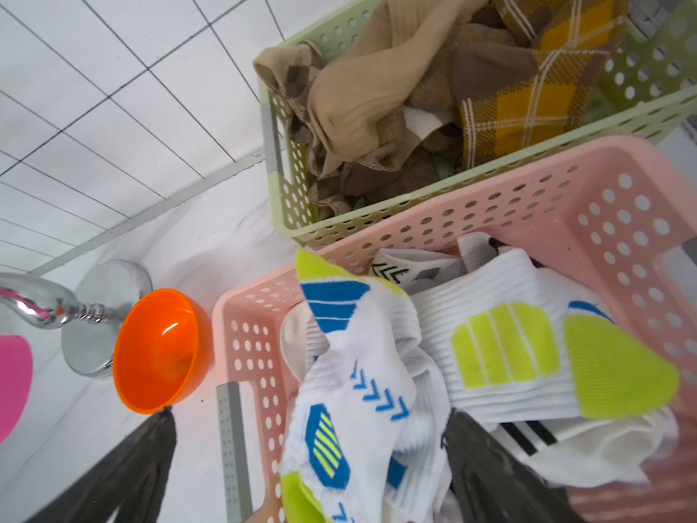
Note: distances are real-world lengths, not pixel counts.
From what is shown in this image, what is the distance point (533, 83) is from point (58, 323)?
506mm

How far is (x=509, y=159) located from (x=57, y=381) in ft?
1.93

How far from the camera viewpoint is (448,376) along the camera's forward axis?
0.20 metres

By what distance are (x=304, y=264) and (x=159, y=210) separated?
37.1 centimetres

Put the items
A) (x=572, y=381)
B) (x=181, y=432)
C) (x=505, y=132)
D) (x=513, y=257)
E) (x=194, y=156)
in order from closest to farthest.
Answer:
1. (x=572, y=381)
2. (x=513, y=257)
3. (x=505, y=132)
4. (x=181, y=432)
5. (x=194, y=156)

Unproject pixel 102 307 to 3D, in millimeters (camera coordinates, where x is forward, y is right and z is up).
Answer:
(347, -328, -57)

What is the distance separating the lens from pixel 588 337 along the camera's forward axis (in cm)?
16.5

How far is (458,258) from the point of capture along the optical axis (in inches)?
9.69

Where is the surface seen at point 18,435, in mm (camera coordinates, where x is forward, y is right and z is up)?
(358, -476, -235)

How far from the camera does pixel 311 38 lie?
298 mm

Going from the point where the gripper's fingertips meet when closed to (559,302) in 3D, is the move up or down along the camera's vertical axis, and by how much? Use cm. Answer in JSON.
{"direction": "up", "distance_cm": 3.0}

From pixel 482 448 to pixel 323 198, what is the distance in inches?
9.47

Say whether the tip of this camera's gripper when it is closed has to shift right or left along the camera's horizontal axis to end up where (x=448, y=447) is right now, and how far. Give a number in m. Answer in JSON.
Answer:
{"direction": "right", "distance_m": 0.045}

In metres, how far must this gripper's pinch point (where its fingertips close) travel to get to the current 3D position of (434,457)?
0.11

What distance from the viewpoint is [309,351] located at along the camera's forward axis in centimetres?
24.7

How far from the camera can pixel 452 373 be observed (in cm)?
19.5

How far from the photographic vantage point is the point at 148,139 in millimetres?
343

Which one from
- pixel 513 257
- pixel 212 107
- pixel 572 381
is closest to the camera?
pixel 572 381

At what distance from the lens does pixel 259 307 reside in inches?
10.24

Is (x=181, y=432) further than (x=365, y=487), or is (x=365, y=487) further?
(x=181, y=432)

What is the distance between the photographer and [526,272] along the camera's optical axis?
193 millimetres

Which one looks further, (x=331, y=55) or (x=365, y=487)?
(x=331, y=55)

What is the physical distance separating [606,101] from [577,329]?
0.683 feet

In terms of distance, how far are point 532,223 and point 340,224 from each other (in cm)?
15.8

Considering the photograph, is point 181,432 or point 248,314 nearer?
point 248,314

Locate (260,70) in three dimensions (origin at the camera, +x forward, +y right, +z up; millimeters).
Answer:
(249, -78, 157)

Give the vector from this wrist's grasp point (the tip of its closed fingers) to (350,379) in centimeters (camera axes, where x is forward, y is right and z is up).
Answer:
(8.9, 1.3, -1.8)
